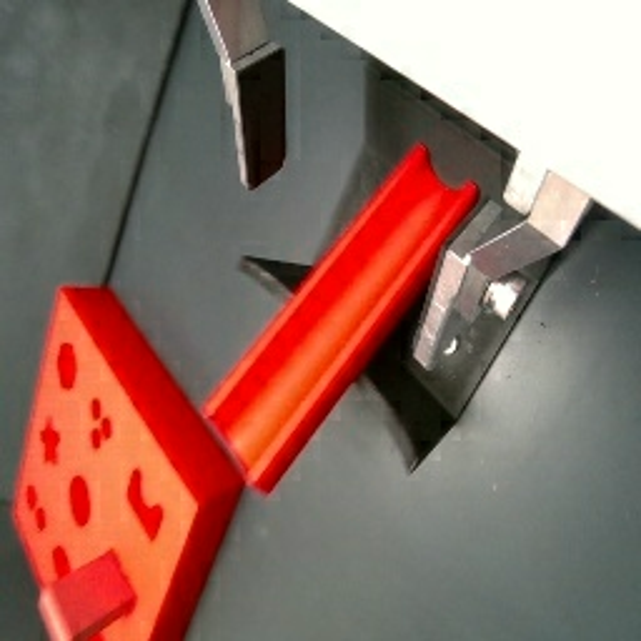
What's the camera depth reading for point (226, 184) (m)? Roughly is fine. Answer in JSON.
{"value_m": 0.32}
Find the distance between point (404, 66) and the camera. I need it in m. Roughly is fine. Answer in JSON.
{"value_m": 0.07}
Is point (374, 131) less than 0.1 m out from the lens? Answer in JSON.
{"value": false}
At what distance from the camera does point (476, 286) appear (m)? Roughly is fine. Answer in JSON.
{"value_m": 0.11}
How far is point (404, 66) to point (534, 572) (m)? Roughly is fine. Answer in JSON.
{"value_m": 0.21}
closer to camera: point (534, 572) or point (113, 361)? Answer in JSON.
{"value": "point (534, 572)"}
